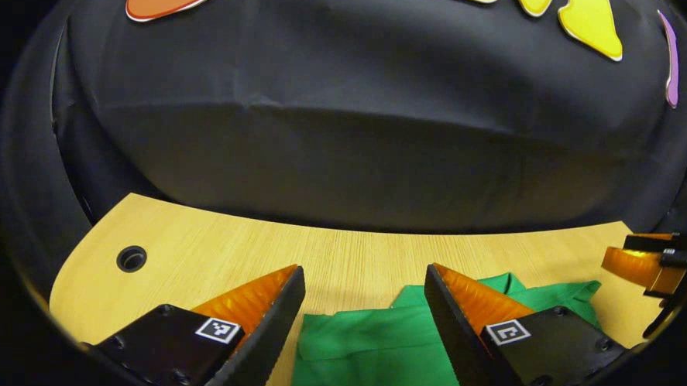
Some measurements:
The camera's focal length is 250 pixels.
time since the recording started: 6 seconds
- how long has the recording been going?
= 6 seconds
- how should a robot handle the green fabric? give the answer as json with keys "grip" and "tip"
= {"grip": "pinch a fold or raised edge", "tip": "lift slowly so it doesn't slip or bunch up"}
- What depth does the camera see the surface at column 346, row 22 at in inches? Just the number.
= 7.0
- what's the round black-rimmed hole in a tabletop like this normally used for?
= running cables through
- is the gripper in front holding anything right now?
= no, its jaws are open with nothing gripped between them.
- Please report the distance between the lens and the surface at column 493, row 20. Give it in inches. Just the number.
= 5.9
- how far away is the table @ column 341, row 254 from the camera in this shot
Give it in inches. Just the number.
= 10.9
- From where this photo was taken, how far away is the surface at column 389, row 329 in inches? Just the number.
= 7.7
